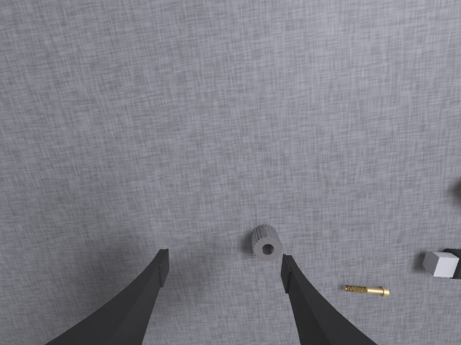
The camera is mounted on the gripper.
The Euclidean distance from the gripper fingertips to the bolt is 6.9 inches.
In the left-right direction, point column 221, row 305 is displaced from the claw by 0.2 inches to the left.
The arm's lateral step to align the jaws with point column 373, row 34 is 4.3 inches to the right.
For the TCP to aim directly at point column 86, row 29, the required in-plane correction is 4.3 inches to the left and 5.8 inches up.
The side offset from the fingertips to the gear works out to 1.3 inches to the right.
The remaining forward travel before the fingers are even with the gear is 2.2 inches.
